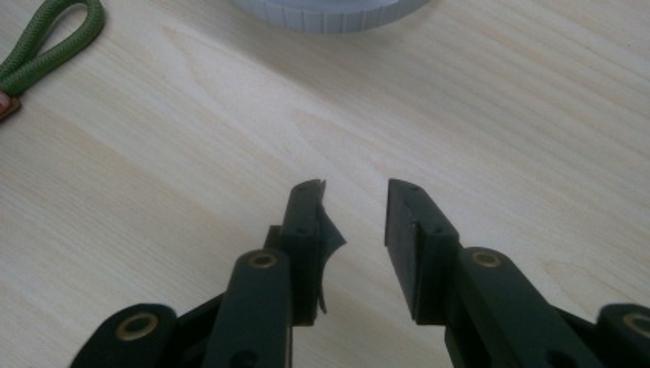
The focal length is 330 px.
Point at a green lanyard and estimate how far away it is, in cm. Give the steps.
Position in the image: (25, 66)
Opposite edges: (23, 31), (56, 67)
Size in pixels = √((56 − 23)² + (67 − 31)²) = 49 px
Actual size ≈ 2.4 cm
Depth = focal length × actual size ÷ size in pixels = 330 × 2.4 ÷ 49 = 16.2 cm
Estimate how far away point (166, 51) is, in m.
0.178
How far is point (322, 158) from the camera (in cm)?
16.8
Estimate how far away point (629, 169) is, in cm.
16.7
